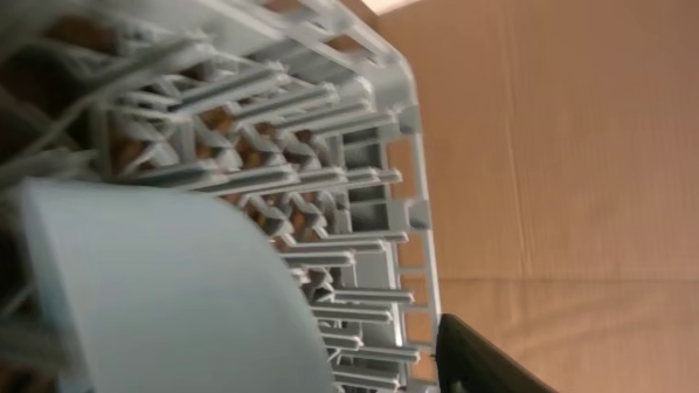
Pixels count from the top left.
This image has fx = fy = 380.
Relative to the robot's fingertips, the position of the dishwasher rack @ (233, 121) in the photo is higher.
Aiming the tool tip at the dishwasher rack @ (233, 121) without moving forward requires 0.064 meters left and 0.016 meters up.
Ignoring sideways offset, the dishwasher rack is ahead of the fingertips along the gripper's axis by 0.197 meters.
